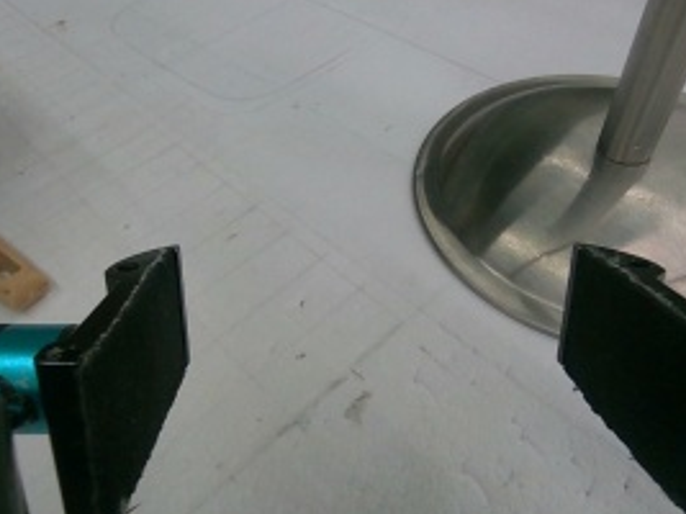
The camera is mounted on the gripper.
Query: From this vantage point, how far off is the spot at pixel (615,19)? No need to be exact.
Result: 0.30 m
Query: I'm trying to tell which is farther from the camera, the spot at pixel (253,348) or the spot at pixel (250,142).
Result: the spot at pixel (250,142)
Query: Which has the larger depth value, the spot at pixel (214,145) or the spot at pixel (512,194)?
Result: the spot at pixel (214,145)
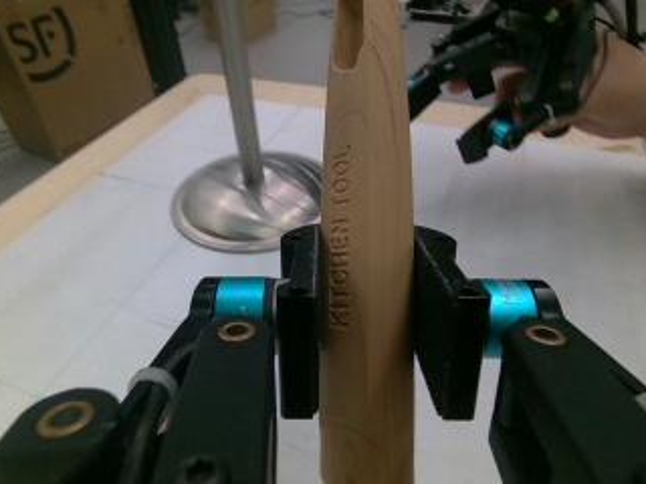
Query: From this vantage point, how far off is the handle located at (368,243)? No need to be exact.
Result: 0.08 m
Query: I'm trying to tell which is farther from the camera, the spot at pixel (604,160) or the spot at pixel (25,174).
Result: the spot at pixel (25,174)
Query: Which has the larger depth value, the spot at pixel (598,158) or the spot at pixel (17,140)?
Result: the spot at pixel (17,140)
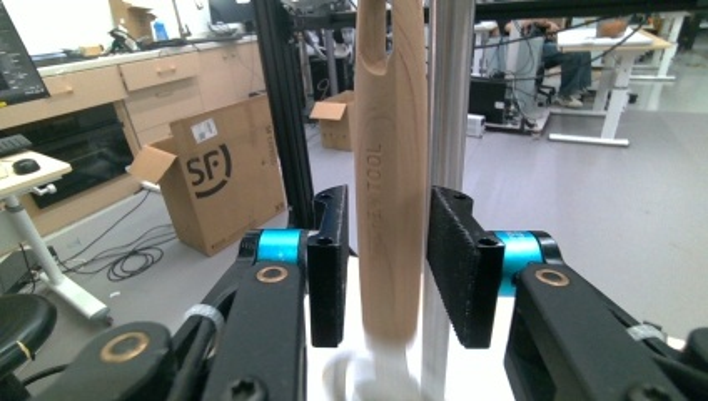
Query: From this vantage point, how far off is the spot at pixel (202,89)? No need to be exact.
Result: 2.58 m
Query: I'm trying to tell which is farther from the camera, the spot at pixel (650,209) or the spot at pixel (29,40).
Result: the spot at pixel (29,40)
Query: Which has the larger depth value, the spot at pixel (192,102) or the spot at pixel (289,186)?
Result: the spot at pixel (192,102)
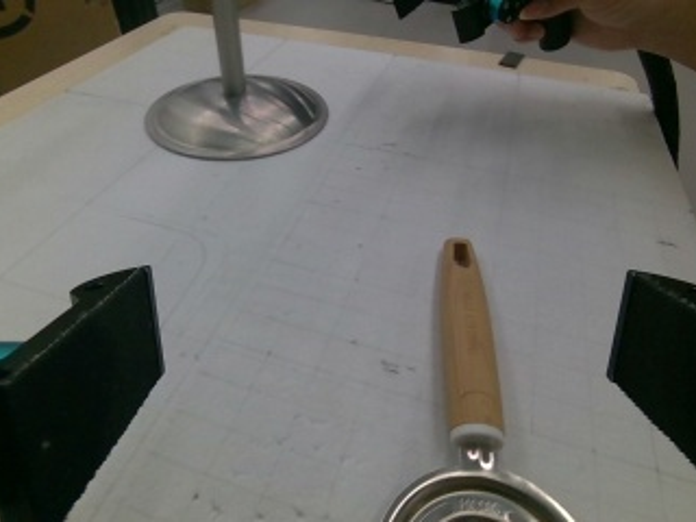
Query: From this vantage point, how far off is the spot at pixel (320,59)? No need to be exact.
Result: 0.48 m
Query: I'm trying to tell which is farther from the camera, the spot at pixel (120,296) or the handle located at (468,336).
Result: the handle located at (468,336)
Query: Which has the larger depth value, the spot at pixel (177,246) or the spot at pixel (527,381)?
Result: the spot at pixel (177,246)
